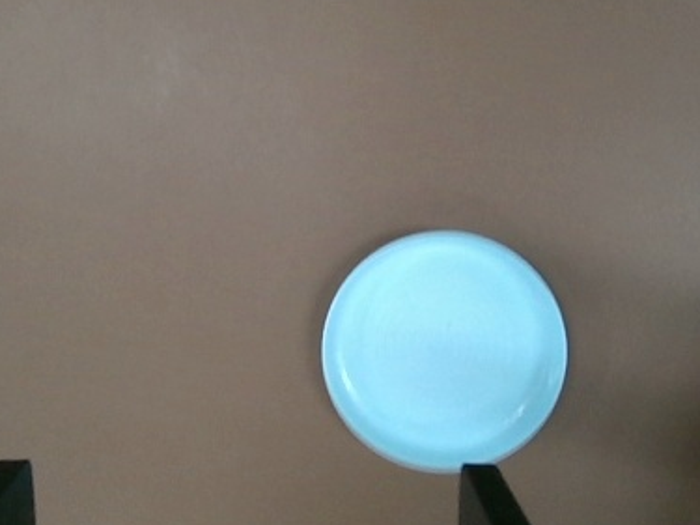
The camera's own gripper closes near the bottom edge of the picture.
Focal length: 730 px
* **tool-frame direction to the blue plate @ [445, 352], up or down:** down
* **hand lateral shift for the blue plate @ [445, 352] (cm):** 13 to the right
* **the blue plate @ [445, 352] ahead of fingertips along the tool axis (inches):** 16
